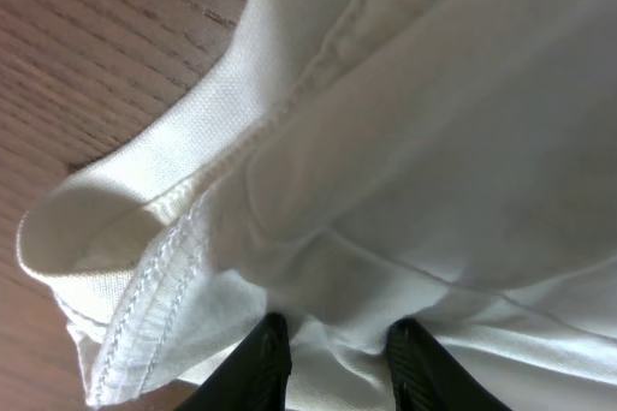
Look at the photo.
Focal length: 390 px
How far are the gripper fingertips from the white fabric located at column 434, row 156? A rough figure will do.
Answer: 2 inches
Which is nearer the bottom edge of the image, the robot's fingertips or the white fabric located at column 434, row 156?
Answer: the robot's fingertips
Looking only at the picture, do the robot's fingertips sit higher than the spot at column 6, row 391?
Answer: yes
